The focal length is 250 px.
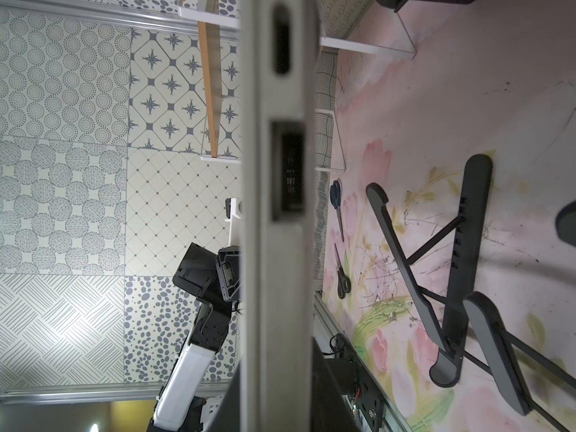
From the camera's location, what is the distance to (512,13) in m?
0.258

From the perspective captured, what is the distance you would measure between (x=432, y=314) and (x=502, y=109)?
0.711 feet

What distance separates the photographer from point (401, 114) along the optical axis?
1.415ft

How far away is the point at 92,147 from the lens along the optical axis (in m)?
0.673

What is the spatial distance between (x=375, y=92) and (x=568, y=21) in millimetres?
315

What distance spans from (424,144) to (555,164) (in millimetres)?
166

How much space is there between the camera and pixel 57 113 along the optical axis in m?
0.649

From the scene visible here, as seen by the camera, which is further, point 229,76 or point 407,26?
point 229,76

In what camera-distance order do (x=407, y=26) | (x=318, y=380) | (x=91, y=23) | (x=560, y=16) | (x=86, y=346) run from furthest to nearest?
(x=86, y=346)
(x=91, y=23)
(x=407, y=26)
(x=560, y=16)
(x=318, y=380)

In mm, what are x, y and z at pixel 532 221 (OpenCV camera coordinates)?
(225, 5, 239)

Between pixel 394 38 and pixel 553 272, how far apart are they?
0.416 meters

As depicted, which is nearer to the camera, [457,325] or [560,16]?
[560,16]

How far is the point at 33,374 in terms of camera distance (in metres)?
0.719

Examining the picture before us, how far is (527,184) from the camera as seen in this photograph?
0.243 m

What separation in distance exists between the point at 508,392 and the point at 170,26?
93.0 centimetres

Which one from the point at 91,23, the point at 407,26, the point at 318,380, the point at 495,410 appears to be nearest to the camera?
the point at 318,380

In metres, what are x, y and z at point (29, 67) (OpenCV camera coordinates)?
(-0.690, -0.370, 0.627)

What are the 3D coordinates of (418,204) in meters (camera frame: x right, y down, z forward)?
(0.196, -0.017, 0.386)

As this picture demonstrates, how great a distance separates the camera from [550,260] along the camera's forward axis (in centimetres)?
22.5

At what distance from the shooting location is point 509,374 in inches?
8.19

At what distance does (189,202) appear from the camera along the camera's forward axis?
0.739 metres

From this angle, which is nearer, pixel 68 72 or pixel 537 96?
pixel 537 96

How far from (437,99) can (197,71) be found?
639 mm
